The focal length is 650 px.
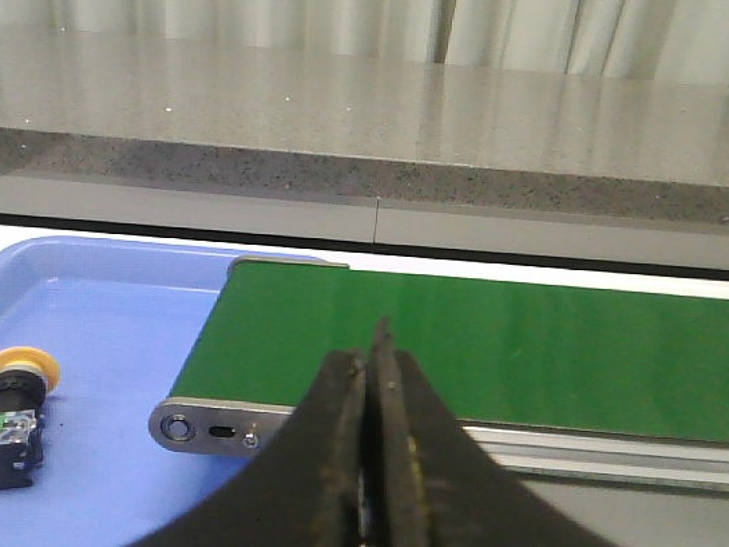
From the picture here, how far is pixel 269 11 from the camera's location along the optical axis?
112.0cm

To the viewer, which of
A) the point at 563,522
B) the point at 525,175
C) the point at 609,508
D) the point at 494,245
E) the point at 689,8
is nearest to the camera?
the point at 563,522

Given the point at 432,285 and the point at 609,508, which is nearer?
the point at 609,508

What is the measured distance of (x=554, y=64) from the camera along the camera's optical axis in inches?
44.45

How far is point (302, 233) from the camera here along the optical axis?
24.97 inches

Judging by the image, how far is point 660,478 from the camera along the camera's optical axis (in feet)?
1.014

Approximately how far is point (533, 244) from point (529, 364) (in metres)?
0.296

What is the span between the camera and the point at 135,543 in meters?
0.063

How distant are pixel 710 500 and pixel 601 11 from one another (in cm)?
93.5

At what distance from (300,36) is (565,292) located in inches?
34.06

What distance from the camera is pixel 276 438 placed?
0.286 feet

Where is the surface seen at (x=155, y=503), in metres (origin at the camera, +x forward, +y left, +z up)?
(0.334, 0.103, -0.114)

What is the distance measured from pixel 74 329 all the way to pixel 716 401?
15.92 inches

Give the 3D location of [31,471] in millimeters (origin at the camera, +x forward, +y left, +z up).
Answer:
(336, 166, -98)

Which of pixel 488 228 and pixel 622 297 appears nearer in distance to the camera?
pixel 622 297

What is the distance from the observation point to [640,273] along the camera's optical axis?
0.638 metres

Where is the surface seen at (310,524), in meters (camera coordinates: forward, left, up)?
(0.067, 0.005, -0.025)

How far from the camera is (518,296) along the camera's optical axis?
421 millimetres

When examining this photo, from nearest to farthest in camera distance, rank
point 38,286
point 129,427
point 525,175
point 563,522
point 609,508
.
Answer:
point 563,522
point 609,508
point 129,427
point 38,286
point 525,175

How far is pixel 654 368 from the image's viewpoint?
35.6 cm

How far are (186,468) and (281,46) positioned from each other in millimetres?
940

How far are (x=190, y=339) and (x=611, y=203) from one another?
38.8 cm

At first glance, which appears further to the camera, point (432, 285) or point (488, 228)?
point (488, 228)
